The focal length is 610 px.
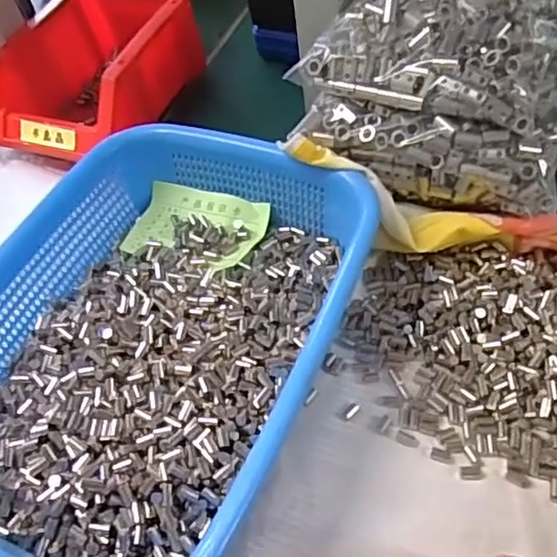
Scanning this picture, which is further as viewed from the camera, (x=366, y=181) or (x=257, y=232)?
(x=257, y=232)

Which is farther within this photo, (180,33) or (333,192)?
(180,33)

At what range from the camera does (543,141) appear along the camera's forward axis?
35.2 cm

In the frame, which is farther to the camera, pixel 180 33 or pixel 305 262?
pixel 180 33

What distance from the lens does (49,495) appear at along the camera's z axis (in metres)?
0.308

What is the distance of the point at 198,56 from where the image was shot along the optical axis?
558 mm

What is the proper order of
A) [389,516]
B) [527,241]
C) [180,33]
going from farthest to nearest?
[180,33] > [527,241] > [389,516]

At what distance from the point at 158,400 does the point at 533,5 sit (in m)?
0.313

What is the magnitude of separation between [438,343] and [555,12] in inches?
8.20

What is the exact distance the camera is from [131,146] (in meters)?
0.420

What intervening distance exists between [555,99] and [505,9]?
0.196 ft

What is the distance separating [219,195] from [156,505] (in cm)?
22.6

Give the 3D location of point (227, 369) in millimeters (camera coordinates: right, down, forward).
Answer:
(-29, 52, 345)

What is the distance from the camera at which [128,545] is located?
29.6 centimetres

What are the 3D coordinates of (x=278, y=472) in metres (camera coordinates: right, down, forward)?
(0.000, 0.109, 0.338)

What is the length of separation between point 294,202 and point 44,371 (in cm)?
19.3

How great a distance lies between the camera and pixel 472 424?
13.51 inches

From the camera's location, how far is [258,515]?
323mm

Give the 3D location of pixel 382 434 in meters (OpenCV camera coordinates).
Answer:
(0.060, 0.090, 0.347)

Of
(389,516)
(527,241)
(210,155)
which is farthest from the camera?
(210,155)

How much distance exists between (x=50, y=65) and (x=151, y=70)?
4.40 inches

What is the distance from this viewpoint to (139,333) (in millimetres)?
365

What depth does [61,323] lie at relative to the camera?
1.246 feet
